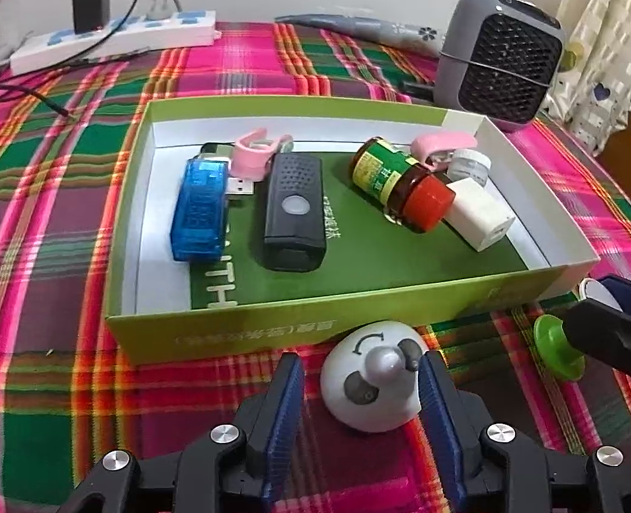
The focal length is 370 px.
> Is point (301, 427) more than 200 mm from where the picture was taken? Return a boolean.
False
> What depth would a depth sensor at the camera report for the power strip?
307 mm.
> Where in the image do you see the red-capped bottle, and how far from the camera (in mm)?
(399, 185), 187 mm
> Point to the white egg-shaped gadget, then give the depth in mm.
(360, 400), 121 mm
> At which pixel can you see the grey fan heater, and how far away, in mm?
(502, 55), 255 mm
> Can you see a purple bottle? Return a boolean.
False
